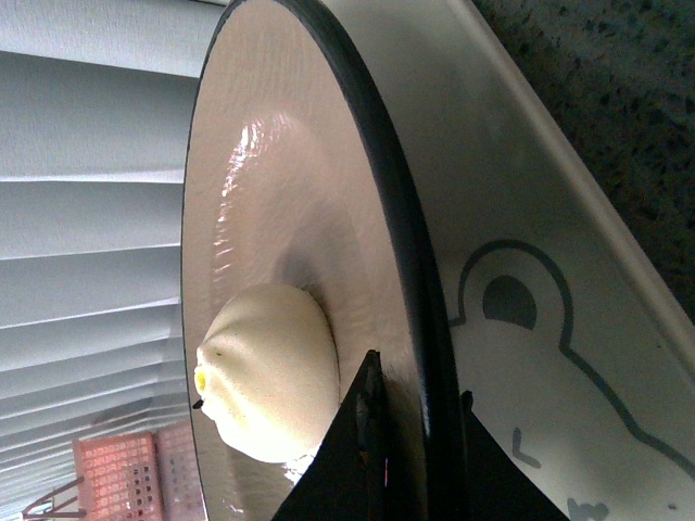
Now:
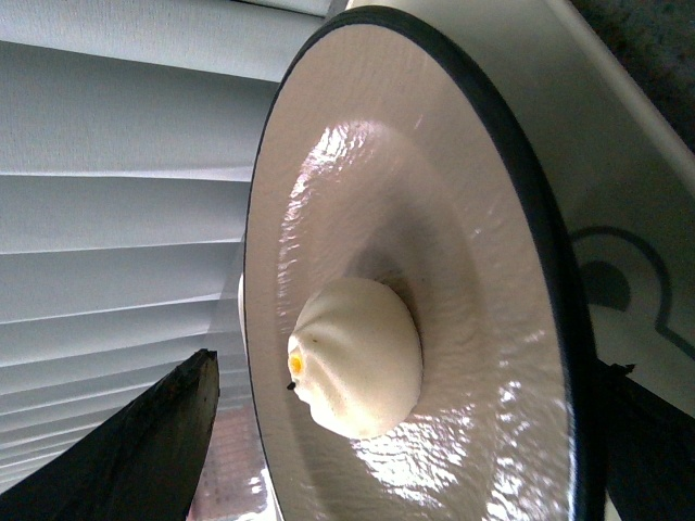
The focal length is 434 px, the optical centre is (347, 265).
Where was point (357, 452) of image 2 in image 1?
[287, 472]
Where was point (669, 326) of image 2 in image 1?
[572, 347]
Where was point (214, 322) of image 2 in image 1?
[173, 327]
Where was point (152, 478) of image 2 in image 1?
on the gripper
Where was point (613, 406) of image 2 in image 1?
on the gripper
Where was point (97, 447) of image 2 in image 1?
on the gripper
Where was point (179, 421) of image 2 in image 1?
on the gripper
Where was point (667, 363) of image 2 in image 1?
[570, 386]
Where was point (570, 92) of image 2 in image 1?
[475, 97]
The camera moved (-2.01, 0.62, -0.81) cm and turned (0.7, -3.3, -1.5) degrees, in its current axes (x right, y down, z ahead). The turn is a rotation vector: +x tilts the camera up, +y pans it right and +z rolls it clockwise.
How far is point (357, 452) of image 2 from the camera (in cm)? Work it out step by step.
Match in image 1: (287, 472)
Lens distortion: small
Corrected for the turn = (287, 472) rotated by (-0.7, 3.3, 1.5) degrees = (307, 476)
Parallax in x = 307 - 357 = -50 px
Pixels from centre = 307 - 347 = -40 px
Depth = (focal length · move right - pixels from centre · move ahead) / parallax = (434 · (-2.01) - (-40) · (-0.81)) / (-50) = (-872.34 - 32.4) / (-50) = -904.74 / (-50) = 18.1 cm
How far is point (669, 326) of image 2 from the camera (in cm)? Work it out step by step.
Match in image 1: (572, 347)
Lens distortion: small
Corrected for the turn = (572, 347) rotated by (-0.7, 3.3, 1.5) degrees = (603, 362)
Parallax in x = 603 - 669 = -66 px
Pixels from centre = 603 - 347 = 256 px
Depth = (focal length · move right - pixels from centre · move ahead) / parallax = (434 · (-2.01) - 256 · (-0.81)) / (-66) = (-872.34 - (-207.36)) / (-66) = -664.98 / (-66) = 10.1 cm
